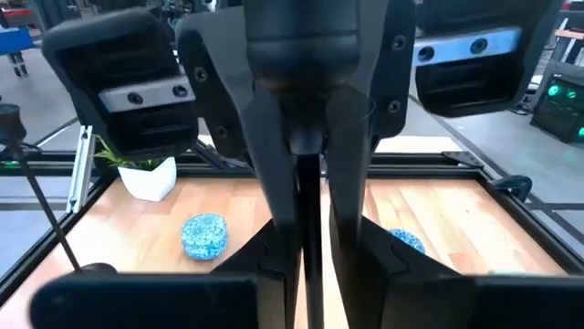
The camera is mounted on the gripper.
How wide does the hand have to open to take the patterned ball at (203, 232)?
6.1 cm
